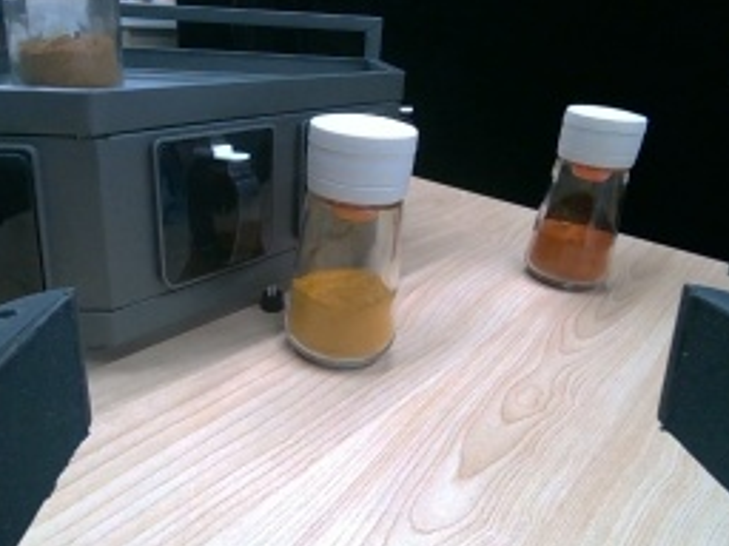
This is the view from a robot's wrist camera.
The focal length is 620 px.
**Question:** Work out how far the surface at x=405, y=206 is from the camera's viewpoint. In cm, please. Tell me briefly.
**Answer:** 76.3 cm, roughly.

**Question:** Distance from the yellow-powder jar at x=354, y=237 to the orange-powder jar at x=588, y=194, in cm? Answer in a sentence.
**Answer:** It's about 27.9 cm.

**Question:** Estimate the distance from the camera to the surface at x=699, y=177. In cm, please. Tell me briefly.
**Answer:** Roughly 107.7 cm from the viewpoint.

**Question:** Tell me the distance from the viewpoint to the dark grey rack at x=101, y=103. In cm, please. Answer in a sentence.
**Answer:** The dark grey rack at x=101, y=103 sits about 29.3 cm away.

